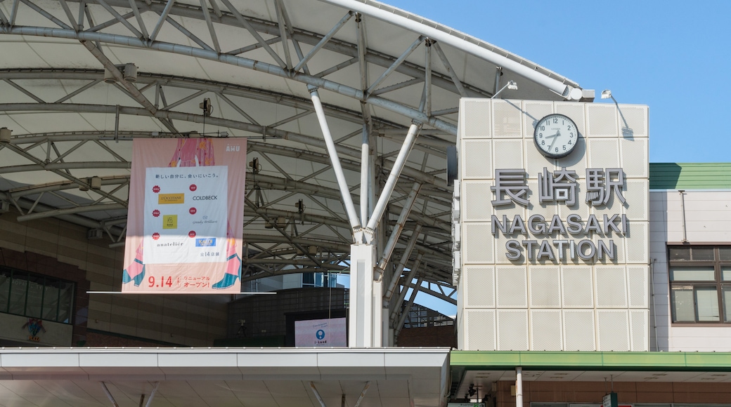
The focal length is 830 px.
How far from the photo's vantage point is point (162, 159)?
25797mm

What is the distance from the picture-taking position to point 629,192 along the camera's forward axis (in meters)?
21.4

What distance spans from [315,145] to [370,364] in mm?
15477

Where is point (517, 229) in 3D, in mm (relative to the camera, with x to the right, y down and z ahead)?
(3915, 678, 21234)

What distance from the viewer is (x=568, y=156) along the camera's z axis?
21.7 metres

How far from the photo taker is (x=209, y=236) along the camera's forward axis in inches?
976

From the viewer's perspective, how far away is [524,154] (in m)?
21.8

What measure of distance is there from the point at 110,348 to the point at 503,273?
9.64 m

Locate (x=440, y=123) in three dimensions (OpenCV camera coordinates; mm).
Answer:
(2306, -2479, 25422)

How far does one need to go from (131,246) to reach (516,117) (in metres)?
12.1

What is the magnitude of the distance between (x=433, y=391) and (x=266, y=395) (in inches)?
159

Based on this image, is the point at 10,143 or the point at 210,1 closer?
the point at 210,1

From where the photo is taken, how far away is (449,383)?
69.3ft

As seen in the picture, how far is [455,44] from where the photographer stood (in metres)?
23.0

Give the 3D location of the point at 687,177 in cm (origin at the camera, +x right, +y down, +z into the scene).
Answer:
(879, -72, 2250)

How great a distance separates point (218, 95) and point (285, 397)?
14.4m

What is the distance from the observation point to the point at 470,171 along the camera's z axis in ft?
71.6

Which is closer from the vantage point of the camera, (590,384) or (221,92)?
(590,384)

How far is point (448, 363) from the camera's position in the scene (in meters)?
18.2

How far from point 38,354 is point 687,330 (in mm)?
15646

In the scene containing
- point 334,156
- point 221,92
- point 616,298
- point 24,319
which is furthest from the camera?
point 24,319

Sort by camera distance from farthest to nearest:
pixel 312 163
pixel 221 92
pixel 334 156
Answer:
pixel 312 163 → pixel 221 92 → pixel 334 156
